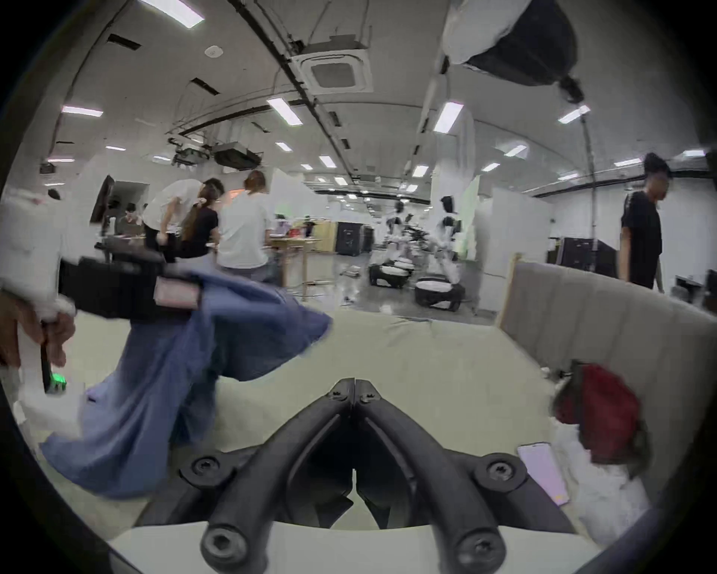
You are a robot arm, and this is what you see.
### Camera-to-spot at (290, 117) range?
A. 5 feet
B. 24 feet
C. 3 feet
D. 11 feet
D

### What depth does the camera see the spot at (514, 152) at?
A. 15 feet
B. 5 feet
C. 2 feet
D. 8 feet
A

### Estimate how far from the lens the spot at (471, 449) is. Use feet. No need to be exact.
1 foot.

### Check if the spot at (425, 298) is closer to camera than the spot at (523, 178).
A. No
B. Yes
B

### Tell me the distance between the spot at (327, 132) and the spot at (353, 334).
A. 41 feet
B. 85 feet
C. 20 feet
D. 9 feet
C

